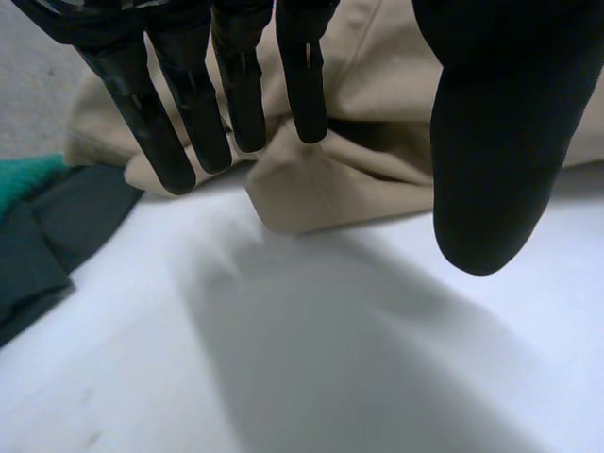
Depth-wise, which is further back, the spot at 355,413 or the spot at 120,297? The spot at 120,297 is further away.
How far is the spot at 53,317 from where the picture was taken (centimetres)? It's about 22.0 centimetres away.
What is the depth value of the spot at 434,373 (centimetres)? 13.1 centimetres.
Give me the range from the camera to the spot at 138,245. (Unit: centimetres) Estimated at 25.0 centimetres.
